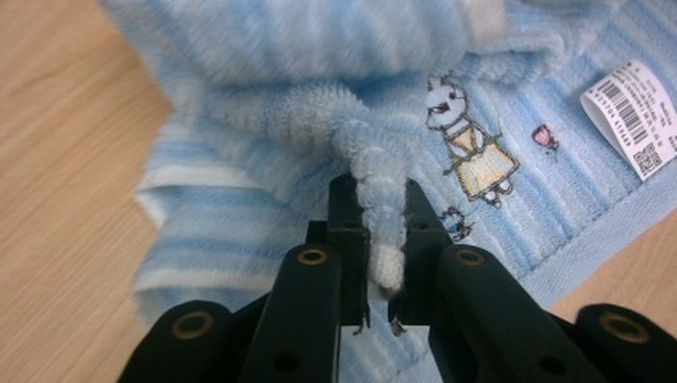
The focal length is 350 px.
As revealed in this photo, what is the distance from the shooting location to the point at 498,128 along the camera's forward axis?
14.1 cm

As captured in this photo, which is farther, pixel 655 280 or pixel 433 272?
pixel 655 280

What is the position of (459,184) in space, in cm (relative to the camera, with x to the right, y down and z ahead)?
(4.7, -0.3, 13.7)

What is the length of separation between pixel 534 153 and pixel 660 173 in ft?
0.161

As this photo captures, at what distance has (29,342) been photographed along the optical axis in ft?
0.422

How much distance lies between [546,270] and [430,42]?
0.094 m

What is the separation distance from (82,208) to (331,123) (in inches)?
4.44

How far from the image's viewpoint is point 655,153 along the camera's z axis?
136mm

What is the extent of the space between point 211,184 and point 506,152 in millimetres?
115

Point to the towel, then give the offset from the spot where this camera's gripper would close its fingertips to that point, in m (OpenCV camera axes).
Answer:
(320, 48), offset (-0.015, -0.053, -0.004)

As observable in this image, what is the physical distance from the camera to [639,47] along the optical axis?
14.7cm

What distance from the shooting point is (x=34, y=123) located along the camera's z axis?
147 mm

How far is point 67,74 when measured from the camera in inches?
5.95

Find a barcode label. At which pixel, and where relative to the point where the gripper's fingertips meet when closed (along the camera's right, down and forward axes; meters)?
[631,115], offset (0.105, -0.037, 0.021)

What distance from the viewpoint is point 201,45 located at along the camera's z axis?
94 mm

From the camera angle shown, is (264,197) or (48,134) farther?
(48,134)

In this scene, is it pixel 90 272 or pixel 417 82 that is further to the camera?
pixel 90 272

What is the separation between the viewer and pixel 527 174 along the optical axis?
0.137 metres

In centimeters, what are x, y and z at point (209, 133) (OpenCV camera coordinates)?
(-4.6, -2.1, 12.4)
